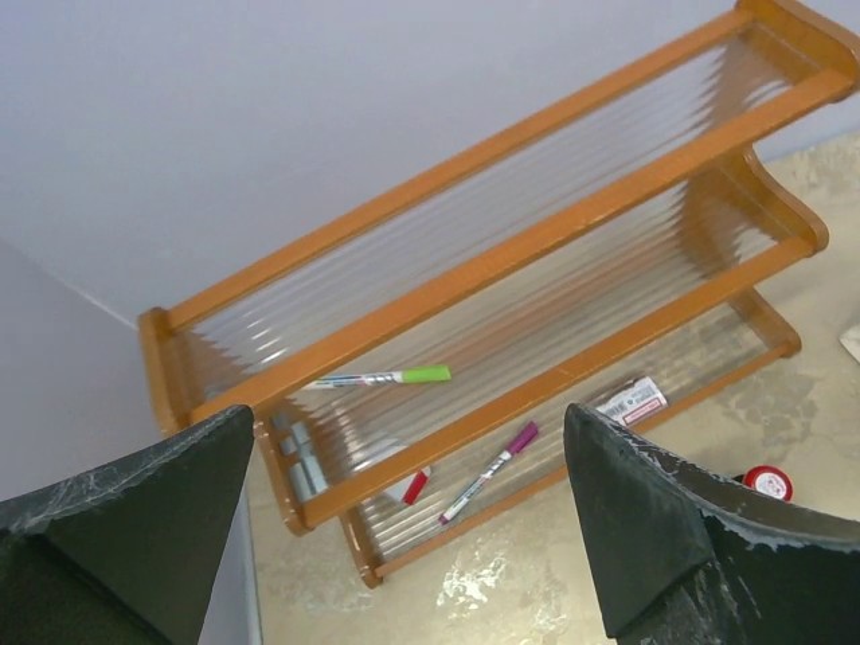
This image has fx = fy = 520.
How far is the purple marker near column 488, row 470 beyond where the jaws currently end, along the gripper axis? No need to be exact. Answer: 0.18 m
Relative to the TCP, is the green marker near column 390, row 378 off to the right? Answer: no
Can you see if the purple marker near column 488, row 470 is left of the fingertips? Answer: no
